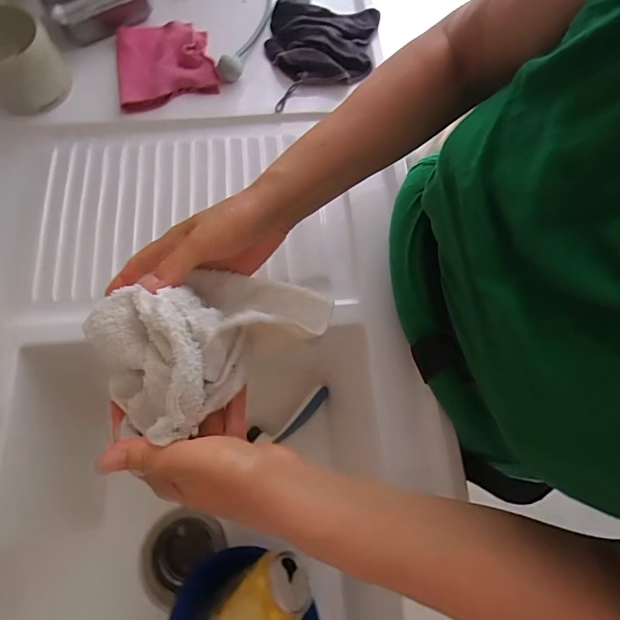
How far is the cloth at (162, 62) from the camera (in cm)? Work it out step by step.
Endpoints: (116, 67), (217, 67)
Physical span ≈ 13.0 cm
Apparent span = 217 − 116 = 101 px
Focal length ≈ 420 px
Depth = focal length × physical span / apparent span = 420 × 13.0 / 101 = 54.1 cm
